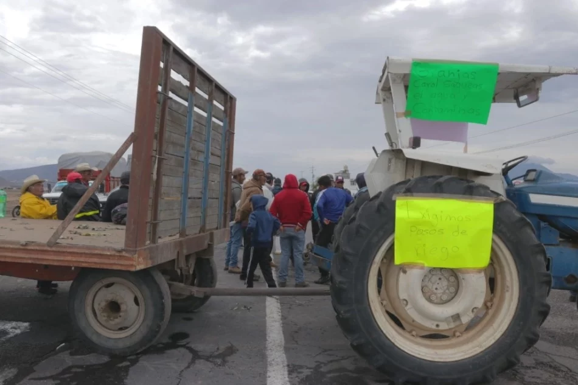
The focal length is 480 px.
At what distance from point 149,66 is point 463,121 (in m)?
2.52

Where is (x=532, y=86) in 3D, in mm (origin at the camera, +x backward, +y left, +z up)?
(-4148, -2105, 922)

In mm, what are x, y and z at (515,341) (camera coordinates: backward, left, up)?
(-3436, -1621, -1069)

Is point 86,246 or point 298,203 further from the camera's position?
point 298,203

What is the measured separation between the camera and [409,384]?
3525 mm

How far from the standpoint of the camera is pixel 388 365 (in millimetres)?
3408

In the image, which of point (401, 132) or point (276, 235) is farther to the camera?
point (276, 235)

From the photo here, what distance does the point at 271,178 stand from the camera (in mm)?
12102

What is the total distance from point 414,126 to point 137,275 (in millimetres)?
2695

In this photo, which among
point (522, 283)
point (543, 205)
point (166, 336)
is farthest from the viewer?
point (166, 336)

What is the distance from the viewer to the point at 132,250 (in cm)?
373

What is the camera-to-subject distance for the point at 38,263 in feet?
13.0

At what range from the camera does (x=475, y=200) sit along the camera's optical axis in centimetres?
345

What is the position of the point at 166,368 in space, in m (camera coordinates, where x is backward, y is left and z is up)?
(-4.02, 1.03, -1.48)

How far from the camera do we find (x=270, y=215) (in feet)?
23.0

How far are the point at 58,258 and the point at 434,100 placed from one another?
3.30 meters

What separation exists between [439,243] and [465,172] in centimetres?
72

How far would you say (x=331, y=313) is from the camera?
5.79 metres

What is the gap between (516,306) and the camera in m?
3.47

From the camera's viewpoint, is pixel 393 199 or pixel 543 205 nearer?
pixel 393 199

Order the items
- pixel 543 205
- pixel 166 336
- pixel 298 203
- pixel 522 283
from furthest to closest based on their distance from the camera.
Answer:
pixel 298 203 > pixel 166 336 > pixel 543 205 > pixel 522 283

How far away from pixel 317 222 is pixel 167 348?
18.7 ft

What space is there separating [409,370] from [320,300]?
3094 millimetres
